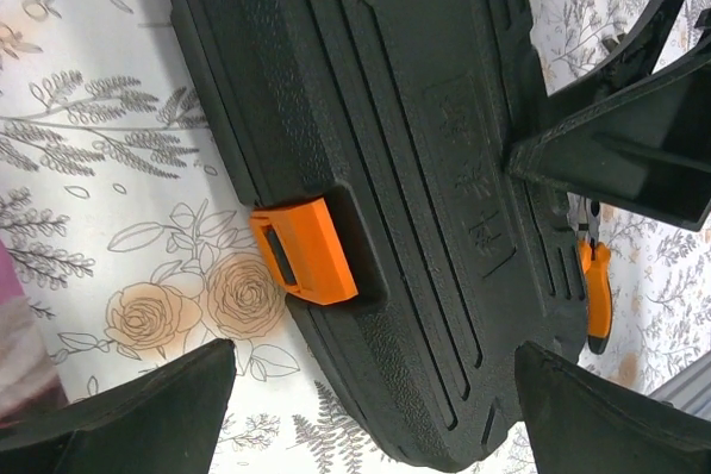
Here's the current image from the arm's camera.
**Question:** quick check: the orange latch seen at x=298, y=238 left or right of the tool tip
**Answer:** Left.

**Question:** how far do I still have to push forward to be even with the orange latch seen at x=298, y=238
**Answer:** 0.034 m.

**Question:** I need to know whether the black tool case seen at x=379, y=107 is less than 0.12 m from the hand's fingertips.
**Answer:** Yes.

